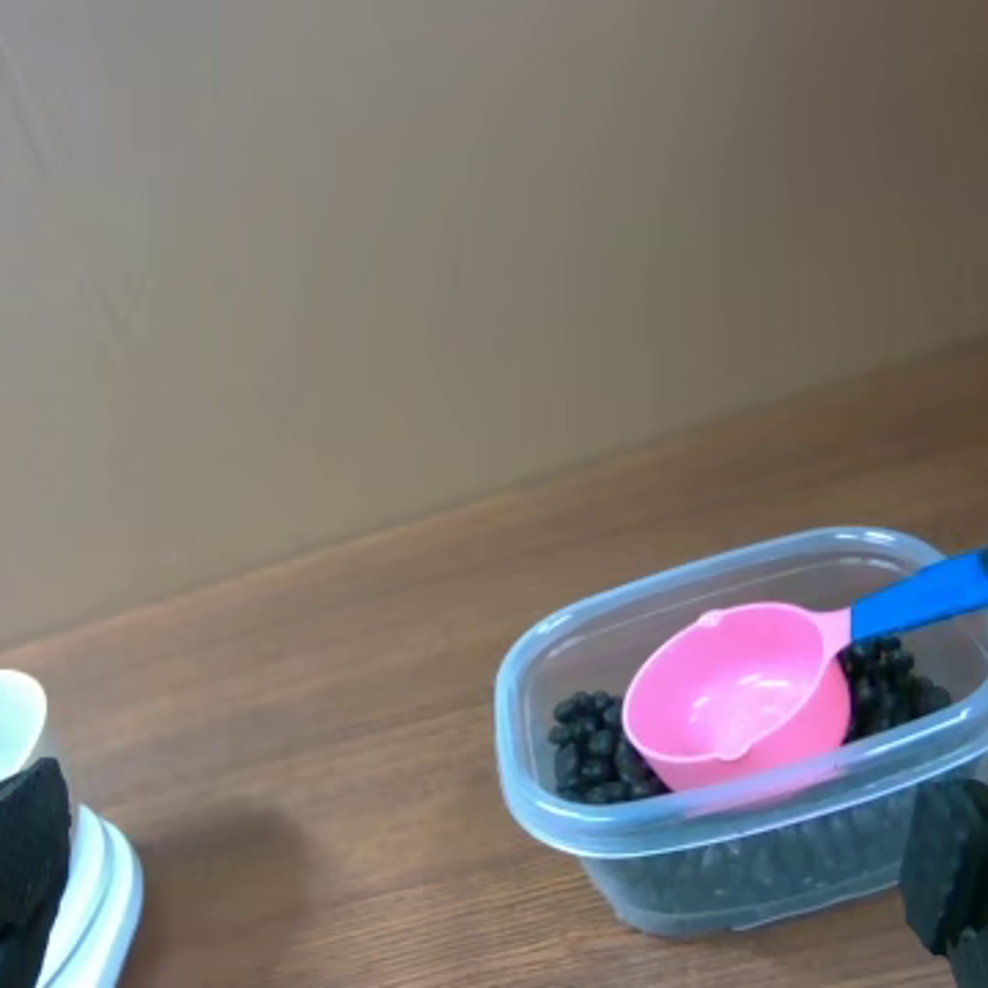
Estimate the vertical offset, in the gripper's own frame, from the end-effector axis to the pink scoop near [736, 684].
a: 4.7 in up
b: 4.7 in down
b
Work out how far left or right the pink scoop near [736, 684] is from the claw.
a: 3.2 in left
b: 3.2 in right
b
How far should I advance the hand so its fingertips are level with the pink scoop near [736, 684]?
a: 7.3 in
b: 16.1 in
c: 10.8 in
a
